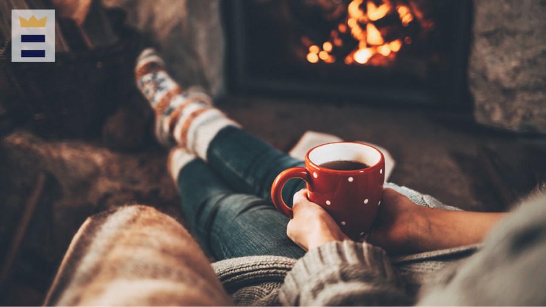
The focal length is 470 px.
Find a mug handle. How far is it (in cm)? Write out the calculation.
Pixel: (281, 184)
Endpoints: (276, 209), (295, 167)
Apparent size = √((295 − 276)² + (209 − 167)²) = 46 px
Physical size ≈ 5.5 cm
Distance from the camera = focal length × physical size ÷ apparent size = 470 × 5.5 ÷ 46 = 56.2 cm
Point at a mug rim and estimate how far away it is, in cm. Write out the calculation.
Pixel: (345, 172)
Endpoints: (305, 159), (383, 160)
Apparent size = √((383 − 305)² + (160 − 159)²) = 78 px
Physical size ≈ 9.0 cm
Distance from the camera = focal length × physical size ÷ apparent size = 470 × 9.0 ÷ 78 = 54.2 cm
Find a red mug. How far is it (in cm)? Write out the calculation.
Pixel: (339, 184)
Endpoints: (277, 176), (381, 192)
Apparent size = √((381 − 277)² + (192 − 176)²) = 105 px
Physical size ≈ 12.8 cm
Distance from the camera = focal length × physical size ÷ apparent size = 470 × 12.8 ÷ 105 = 57.3 cm
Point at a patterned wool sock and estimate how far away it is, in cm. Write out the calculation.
Pixel: (178, 108)
Endpoints: (137, 59), (208, 143)
Apparent size = √((208 − 137)² + (143 − 59)²) = 110 px
Physical size ≈ 24.3 cm
Distance from the camera = focal length × physical size ÷ apparent size = 470 × 24.3 ÷ 110 = 103.8 cm
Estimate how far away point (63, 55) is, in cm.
110.8
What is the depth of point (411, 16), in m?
1.312
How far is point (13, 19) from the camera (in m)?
1.031
